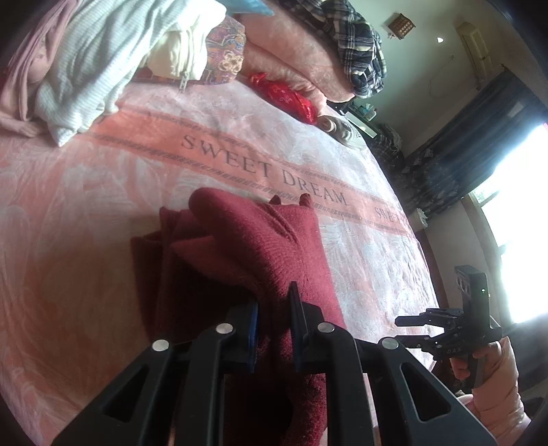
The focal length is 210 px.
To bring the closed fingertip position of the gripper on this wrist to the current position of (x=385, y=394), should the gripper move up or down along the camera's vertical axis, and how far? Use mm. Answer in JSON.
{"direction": "down", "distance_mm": 17}

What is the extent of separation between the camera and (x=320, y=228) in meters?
0.412

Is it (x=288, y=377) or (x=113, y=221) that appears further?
(x=113, y=221)

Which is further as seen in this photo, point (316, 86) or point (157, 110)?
point (316, 86)

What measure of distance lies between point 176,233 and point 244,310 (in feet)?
0.540

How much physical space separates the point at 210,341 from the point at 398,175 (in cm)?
286.9

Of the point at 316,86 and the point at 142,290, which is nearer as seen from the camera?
the point at 142,290

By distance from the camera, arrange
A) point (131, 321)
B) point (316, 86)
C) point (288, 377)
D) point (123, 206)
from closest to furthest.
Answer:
point (288, 377) → point (131, 321) → point (123, 206) → point (316, 86)

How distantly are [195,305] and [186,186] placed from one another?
21.1 cm

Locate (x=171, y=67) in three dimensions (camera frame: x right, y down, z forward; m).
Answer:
(-0.195, -0.320, 0.276)

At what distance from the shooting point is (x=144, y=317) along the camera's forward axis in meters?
0.184

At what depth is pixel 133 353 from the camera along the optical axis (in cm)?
15.8

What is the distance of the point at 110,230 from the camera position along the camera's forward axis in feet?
0.666

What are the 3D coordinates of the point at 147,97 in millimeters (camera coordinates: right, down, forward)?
(-284, -307, 338)

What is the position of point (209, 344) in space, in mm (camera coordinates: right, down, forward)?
(-22, 39, 64)

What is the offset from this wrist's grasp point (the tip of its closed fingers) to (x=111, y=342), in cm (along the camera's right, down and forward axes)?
(-16.9, 8.0, 1.8)

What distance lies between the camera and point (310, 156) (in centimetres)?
55.6

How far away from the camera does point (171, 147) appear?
31.2 centimetres

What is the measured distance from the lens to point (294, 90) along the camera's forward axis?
2.283ft

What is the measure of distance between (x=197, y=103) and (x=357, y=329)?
0.606 metres

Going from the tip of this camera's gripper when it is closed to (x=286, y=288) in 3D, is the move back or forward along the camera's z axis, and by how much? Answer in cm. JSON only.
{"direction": "back", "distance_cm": 2.3}

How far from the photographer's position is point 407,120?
6.197ft

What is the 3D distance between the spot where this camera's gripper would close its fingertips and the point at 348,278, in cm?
30.5

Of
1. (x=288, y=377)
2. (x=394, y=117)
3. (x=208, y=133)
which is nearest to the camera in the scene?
(x=288, y=377)

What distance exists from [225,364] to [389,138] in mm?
2447

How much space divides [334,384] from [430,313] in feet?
1.102

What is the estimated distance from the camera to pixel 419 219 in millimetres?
1790
